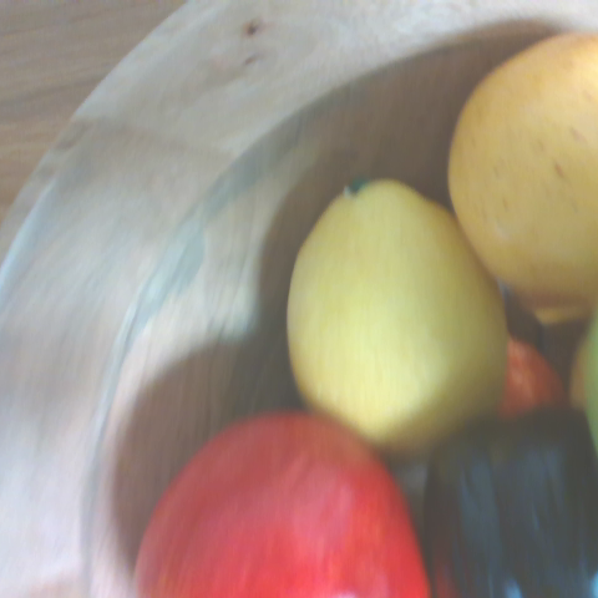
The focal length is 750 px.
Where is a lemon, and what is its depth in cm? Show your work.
Position in the image: (395, 313)
Opposite edges: (325, 210), (450, 430)
Size in pixels = √((450 - 325)² + (430 - 210)²) = 253 px
Real size ≈ 7.2 cm
Distance from the camera = focal length · real size / size in pixels = 750 · 7.2 / 253 = 21.3 cm
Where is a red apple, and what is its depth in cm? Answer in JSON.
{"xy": [282, 523], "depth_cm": 18.3}
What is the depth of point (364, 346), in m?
0.208
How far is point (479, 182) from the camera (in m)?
0.202
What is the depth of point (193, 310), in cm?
23.3
